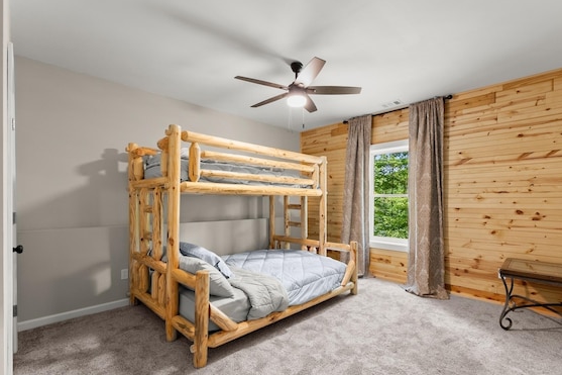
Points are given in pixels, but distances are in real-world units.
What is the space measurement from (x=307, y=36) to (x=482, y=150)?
250cm

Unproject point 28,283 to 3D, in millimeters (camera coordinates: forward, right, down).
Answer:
(2567, -2319, 887)

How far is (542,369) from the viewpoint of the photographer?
1825 mm

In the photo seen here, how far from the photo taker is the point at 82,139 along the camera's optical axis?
2.97m

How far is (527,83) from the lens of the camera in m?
2.88

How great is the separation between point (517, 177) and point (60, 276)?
4.87 metres

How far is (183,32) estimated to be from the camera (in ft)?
7.44

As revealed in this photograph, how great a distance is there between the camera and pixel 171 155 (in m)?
2.24

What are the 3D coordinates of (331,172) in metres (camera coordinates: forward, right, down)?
(4.83, 0.92, -0.27)

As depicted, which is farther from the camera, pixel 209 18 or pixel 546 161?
pixel 546 161

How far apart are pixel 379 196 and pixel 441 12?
282cm

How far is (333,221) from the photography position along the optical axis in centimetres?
477

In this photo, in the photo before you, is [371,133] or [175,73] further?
[371,133]

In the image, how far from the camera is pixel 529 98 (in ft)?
9.38

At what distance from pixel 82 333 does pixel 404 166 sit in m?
4.36

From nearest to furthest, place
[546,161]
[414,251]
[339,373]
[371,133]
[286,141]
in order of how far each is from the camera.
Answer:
[339,373]
[546,161]
[414,251]
[371,133]
[286,141]

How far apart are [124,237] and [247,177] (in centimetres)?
162

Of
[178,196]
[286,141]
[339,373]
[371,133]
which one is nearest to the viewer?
[339,373]

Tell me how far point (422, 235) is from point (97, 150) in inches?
157

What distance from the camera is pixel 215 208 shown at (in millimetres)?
3928

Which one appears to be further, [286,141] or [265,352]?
[286,141]

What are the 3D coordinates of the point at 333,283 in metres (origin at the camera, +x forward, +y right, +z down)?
(3.04, 0.61, 1.10)

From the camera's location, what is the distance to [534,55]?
2.43 meters
